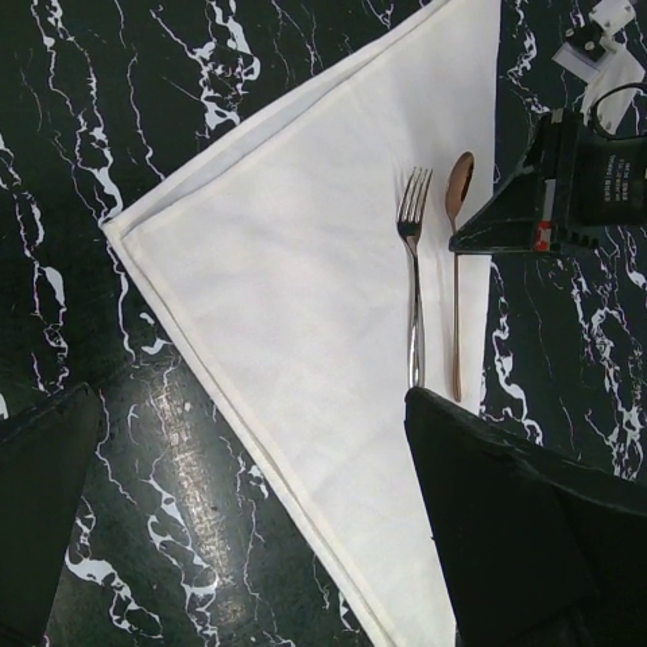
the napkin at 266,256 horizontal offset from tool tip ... 5 millimeters right.
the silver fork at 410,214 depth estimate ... 454 millimeters.
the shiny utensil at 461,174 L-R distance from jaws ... 178 millimeters right.
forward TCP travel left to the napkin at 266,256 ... 219 millimeters.
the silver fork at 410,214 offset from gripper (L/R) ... 129 millimeters right.
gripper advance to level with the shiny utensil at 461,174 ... 323 millimeters.
